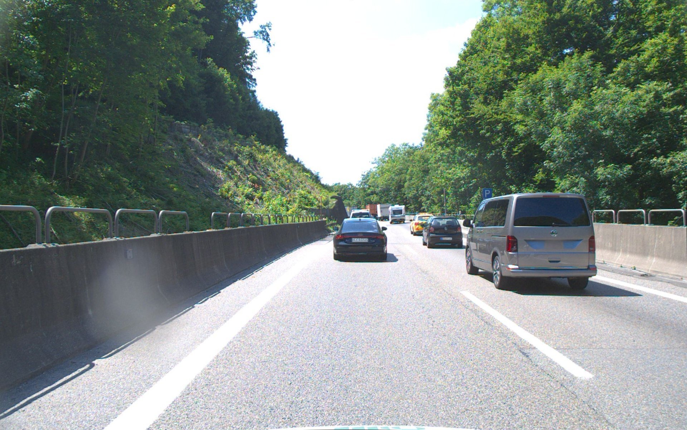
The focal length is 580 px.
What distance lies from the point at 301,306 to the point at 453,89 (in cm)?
4282

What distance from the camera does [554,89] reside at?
39981 millimetres

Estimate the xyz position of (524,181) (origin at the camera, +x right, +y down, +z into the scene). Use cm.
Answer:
(1336, -221, 4415)

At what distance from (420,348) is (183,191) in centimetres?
4225

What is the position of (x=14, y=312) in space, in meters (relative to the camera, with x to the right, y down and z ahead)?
(-3.09, 0.88, 5.34)

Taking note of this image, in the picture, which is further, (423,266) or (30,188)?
(30,188)

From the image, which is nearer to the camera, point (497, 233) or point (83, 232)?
point (497, 233)

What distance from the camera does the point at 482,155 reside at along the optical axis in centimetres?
5411

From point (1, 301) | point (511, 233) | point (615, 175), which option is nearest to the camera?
point (1, 301)

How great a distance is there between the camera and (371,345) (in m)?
6.75

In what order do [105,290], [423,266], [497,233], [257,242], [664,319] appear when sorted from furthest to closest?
1. [257,242]
2. [423,266]
3. [497,233]
4. [664,319]
5. [105,290]

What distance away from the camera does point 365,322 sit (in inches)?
331

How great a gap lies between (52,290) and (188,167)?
167ft

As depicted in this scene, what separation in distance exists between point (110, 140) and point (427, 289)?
38973mm

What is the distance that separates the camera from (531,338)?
728 cm

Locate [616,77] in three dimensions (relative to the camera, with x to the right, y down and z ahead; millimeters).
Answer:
(15063, -7157, 32527)

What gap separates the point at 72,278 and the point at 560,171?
31.0 m

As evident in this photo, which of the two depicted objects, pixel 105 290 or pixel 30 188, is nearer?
pixel 105 290

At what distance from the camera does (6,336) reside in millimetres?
5163

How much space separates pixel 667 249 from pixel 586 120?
18.9 meters

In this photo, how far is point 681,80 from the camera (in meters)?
37.9

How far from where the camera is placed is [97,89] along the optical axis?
42.6m

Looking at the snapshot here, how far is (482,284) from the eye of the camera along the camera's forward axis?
42.7 ft
